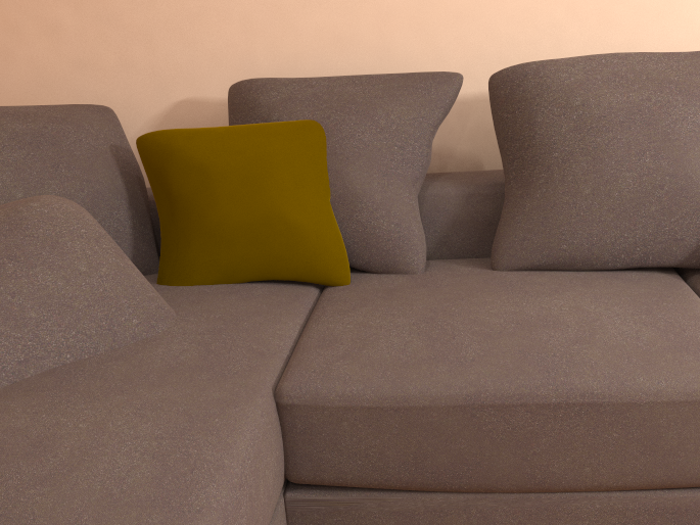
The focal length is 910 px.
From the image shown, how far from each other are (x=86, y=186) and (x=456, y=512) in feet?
4.63

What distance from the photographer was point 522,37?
302 cm

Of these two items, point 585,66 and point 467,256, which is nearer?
point 585,66

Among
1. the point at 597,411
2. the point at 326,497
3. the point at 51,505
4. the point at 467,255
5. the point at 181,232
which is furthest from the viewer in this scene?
the point at 467,255

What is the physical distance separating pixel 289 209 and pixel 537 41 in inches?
43.0

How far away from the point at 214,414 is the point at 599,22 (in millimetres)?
1950

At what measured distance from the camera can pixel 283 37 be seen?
3.10 m

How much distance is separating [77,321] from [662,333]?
4.27 feet

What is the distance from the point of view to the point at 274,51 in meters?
3.12

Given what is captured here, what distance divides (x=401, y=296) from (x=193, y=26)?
4.46ft

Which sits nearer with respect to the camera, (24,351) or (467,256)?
(24,351)

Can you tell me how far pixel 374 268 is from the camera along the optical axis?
2622 millimetres

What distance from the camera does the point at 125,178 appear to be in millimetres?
2752

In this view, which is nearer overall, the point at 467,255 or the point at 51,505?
the point at 51,505

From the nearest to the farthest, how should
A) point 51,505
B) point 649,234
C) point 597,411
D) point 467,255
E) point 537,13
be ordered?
point 51,505
point 597,411
point 649,234
point 467,255
point 537,13

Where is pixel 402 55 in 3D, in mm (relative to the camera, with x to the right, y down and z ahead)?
(175, -695, 3078)

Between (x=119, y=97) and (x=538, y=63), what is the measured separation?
1.49 meters

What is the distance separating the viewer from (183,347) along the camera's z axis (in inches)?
81.5

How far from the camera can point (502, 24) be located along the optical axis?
3012 millimetres

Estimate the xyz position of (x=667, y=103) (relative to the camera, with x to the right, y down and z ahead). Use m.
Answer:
(0.85, -0.42, 2.42)

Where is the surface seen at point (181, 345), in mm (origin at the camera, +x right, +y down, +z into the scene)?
(-388, 192, 2080)

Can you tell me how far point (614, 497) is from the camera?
6.10 feet

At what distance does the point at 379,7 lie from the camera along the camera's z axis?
304 cm
